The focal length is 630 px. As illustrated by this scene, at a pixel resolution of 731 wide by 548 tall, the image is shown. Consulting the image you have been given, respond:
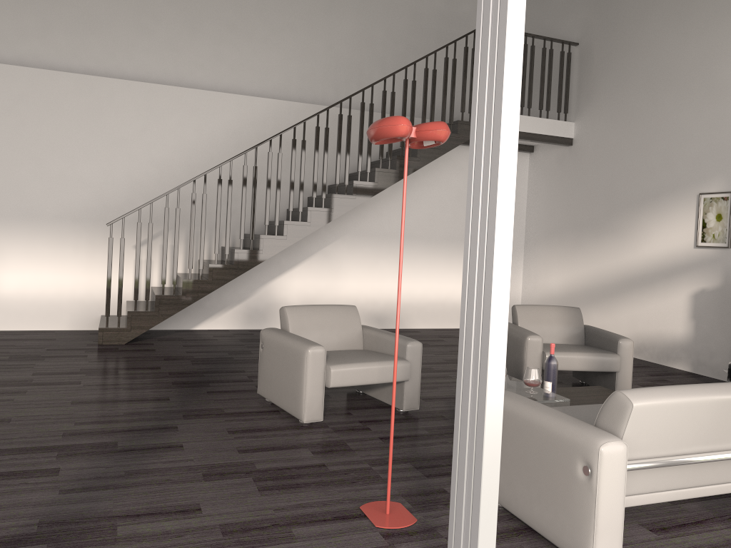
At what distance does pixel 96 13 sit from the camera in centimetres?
832

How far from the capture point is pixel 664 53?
7.32 m

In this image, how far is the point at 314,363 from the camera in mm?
4147

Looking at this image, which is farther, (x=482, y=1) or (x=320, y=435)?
(x=320, y=435)

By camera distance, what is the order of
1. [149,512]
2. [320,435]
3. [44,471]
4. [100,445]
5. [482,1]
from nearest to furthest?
[482,1] < [149,512] < [44,471] < [100,445] < [320,435]

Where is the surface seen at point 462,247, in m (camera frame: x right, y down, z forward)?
(1.42, -0.03, 9.30)

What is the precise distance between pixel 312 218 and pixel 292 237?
325 mm

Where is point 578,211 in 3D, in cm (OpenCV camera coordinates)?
(289, -51, 857)

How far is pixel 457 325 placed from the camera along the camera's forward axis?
30.6 ft

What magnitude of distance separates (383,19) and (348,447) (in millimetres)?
7659

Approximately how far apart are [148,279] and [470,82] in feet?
15.2

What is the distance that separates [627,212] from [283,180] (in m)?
4.34

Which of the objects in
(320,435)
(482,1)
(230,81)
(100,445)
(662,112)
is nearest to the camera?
(482,1)

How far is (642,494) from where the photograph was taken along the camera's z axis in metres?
2.66

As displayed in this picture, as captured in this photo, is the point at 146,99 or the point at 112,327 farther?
the point at 146,99

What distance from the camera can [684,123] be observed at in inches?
276

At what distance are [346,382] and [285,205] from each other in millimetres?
4460

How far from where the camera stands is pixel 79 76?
24.2 feet

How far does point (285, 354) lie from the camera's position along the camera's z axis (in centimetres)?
438

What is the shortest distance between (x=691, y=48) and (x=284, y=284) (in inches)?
218

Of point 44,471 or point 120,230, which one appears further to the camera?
point 120,230

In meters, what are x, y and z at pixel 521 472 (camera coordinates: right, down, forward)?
(0.70, 0.99, 2.82)

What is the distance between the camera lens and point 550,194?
9145mm
